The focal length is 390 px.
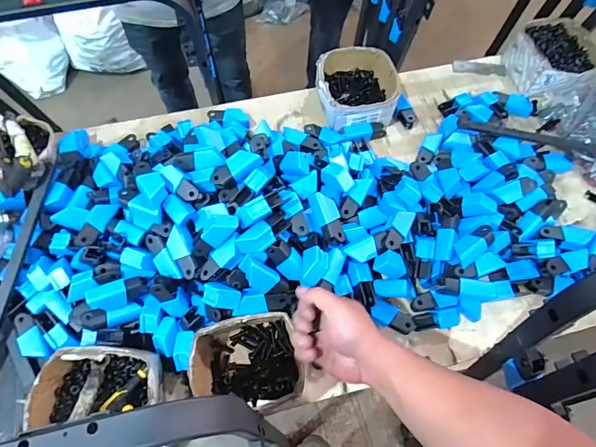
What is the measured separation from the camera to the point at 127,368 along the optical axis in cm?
59.5

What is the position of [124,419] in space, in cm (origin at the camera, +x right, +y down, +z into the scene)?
(-13.9, 15.7, 31.2)

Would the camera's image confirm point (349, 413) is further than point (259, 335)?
Yes

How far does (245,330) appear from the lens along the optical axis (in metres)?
0.630

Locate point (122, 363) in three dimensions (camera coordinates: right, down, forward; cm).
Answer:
(-27.0, 21.6, 59.9)

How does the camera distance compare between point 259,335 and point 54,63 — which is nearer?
point 259,335

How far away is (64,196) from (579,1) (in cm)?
136.9

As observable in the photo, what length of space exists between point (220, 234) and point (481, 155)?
0.539 meters

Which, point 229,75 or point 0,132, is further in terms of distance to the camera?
point 229,75

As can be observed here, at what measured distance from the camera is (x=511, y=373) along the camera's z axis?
0.539 m

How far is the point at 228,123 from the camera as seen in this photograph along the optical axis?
2.614 ft

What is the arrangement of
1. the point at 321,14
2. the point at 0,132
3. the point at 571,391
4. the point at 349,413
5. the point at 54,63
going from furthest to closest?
the point at 54,63 → the point at 321,14 → the point at 349,413 → the point at 0,132 → the point at 571,391

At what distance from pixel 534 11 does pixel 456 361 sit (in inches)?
46.15

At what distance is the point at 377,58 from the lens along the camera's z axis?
85.6cm

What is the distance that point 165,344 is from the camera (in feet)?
1.895

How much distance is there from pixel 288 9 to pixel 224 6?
140.3 cm

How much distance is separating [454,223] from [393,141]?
250 millimetres

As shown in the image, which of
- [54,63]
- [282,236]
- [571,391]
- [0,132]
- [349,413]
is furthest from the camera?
[54,63]

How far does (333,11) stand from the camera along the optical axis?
1464mm

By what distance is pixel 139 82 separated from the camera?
1988mm

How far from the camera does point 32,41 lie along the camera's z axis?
6.169ft

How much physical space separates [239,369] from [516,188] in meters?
0.569

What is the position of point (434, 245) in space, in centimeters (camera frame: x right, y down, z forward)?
(23.2, 3.8, 66.0)
